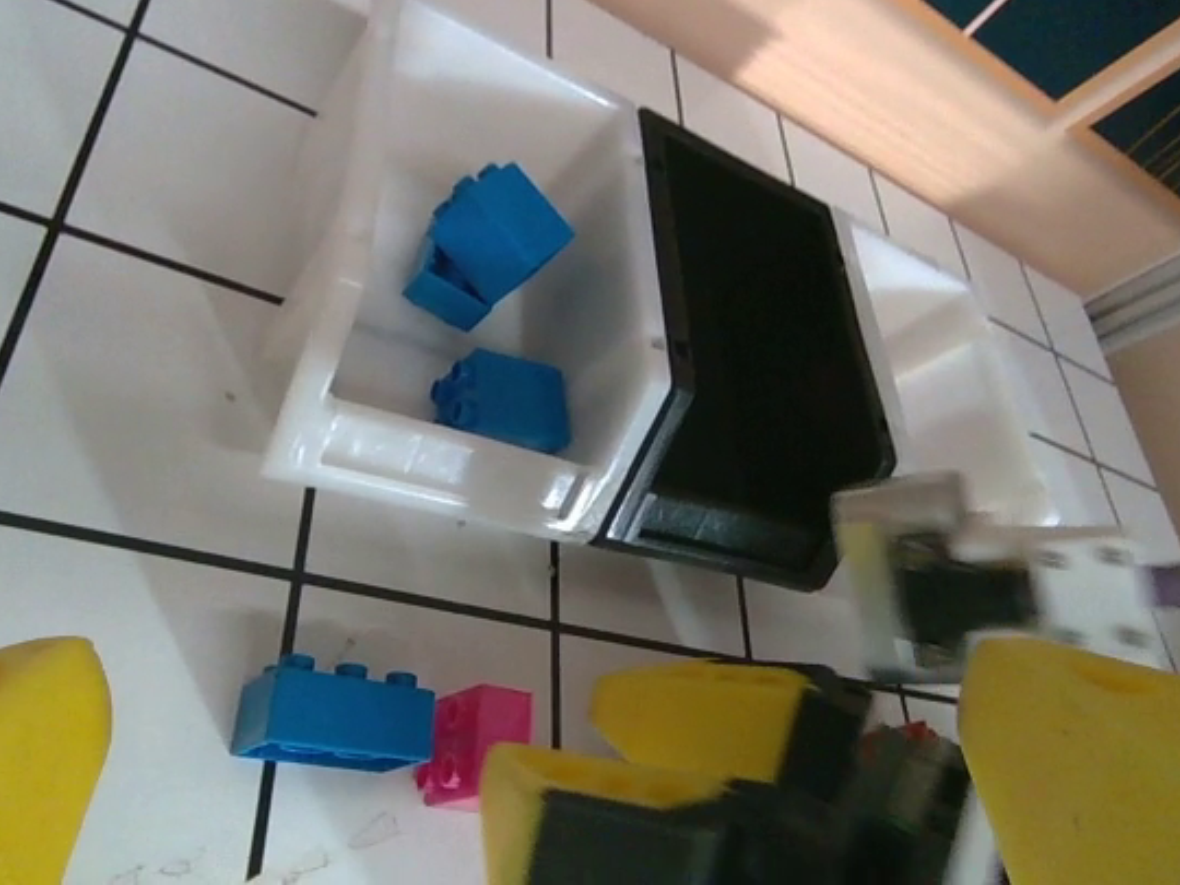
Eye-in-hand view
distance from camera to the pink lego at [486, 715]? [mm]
Around 256 millimetres.

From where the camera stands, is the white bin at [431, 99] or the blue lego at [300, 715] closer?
The blue lego.

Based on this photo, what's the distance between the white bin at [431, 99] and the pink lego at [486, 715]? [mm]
Around 234 millimetres.

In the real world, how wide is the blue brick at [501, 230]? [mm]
Around 43 millimetres.

